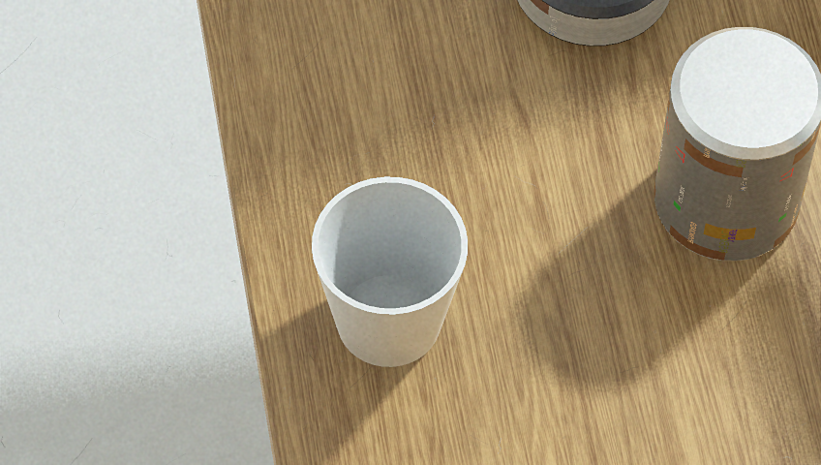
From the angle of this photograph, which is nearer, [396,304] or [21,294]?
[396,304]

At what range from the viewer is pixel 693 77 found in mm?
1522

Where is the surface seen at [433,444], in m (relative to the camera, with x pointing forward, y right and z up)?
(1.549, 0.011, -0.103)

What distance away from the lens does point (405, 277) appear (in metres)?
1.59

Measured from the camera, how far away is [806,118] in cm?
151.2

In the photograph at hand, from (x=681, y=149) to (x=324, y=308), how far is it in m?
0.20

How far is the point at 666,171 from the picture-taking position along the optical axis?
5.138 feet

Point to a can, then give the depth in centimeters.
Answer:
(738,142), 150.5 centimeters

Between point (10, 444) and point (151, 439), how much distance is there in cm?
10.2

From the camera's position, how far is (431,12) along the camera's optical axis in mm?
1668

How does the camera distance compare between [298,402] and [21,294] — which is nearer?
[298,402]

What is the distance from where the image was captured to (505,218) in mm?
1610

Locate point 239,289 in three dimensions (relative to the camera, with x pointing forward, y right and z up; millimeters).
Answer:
(2367, -127, -42)

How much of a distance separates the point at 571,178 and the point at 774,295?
120 mm

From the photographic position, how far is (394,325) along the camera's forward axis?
1511mm

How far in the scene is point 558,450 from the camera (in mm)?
1548

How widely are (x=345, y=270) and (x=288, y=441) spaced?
0.09 metres
